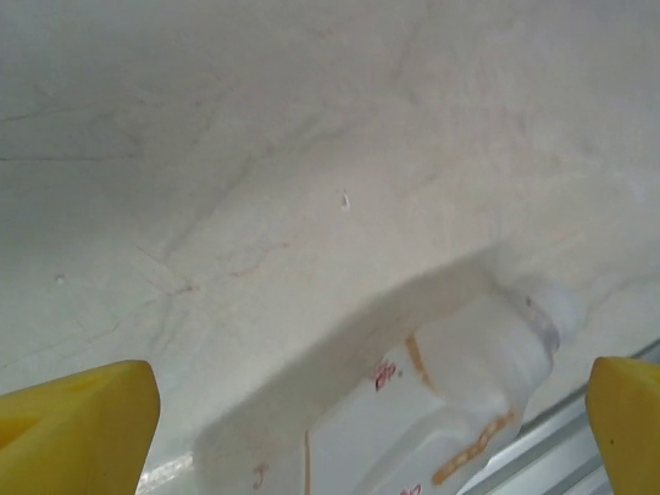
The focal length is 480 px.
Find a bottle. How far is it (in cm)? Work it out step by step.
Pixel: (441, 404)
Edge pixels: (382, 360), (480, 467)
Size in pixels = √((480 - 382)² + (467 - 360)²) = 145 px
Actual size ≈ 6.2 cm
Distance from the camera = focal length · actual size / size in pixels = 480 · 6.2 / 145 = 20.5 cm
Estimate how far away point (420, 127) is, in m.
0.275
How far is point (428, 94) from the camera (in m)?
0.278
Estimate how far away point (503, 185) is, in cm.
29.3
